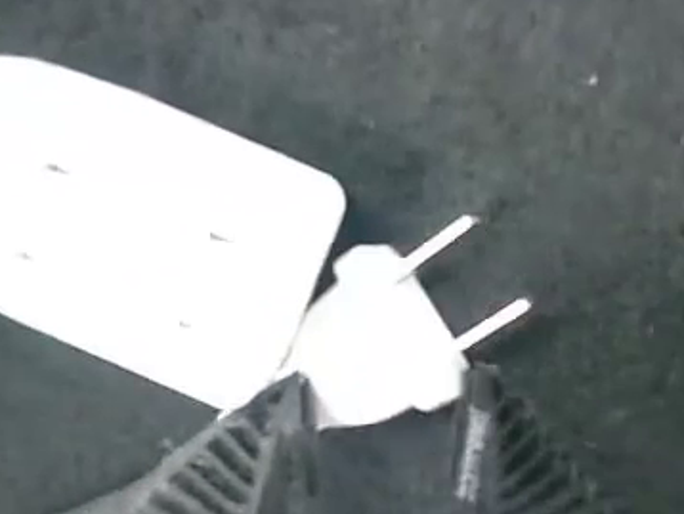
The z-distance from the camera to the small white two-prong plug at (379,344) is 11.7 centimetres.
The z-distance from the camera to the white outlet strip at (119,237) is 11.2 centimetres.
In the real scene, the white outlet strip at (119,237) and the small white two-prong plug at (379,344) are separated by 3.6 centimetres, point to point.
The camera's distance to the spot at pixel (207,71) comes out to 11.6 centimetres.
Measured point to point, the spot at pixel (104,469) and the spot at pixel (207,71) are 6.5 centimetres apart.
Between the spot at pixel (618,232) and the spot at pixel (104,469), the one closer to the camera is the spot at pixel (618,232).
The spot at pixel (618,232) and the spot at pixel (333,369) sit about 4.3 centimetres from each other.
